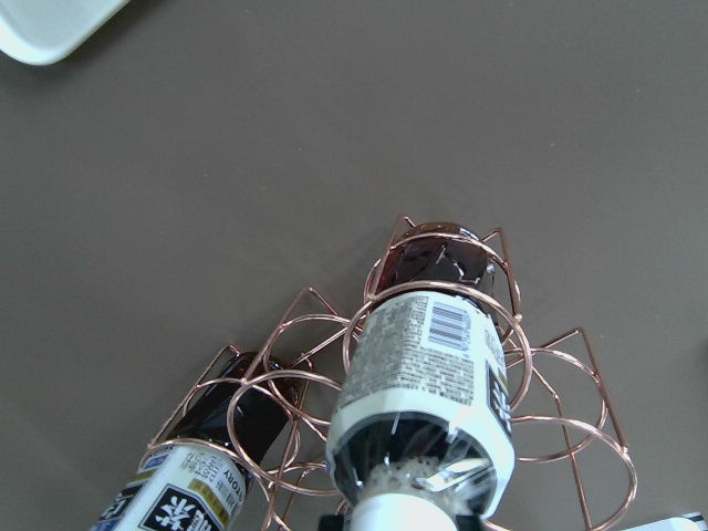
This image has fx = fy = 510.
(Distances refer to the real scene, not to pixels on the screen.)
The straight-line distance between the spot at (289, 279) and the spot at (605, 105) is 22.6 cm.
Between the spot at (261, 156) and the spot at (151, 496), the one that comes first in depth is the spot at (151, 496).
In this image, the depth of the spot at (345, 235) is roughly 34.3 cm.
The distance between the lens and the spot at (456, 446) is 15.7 cm.
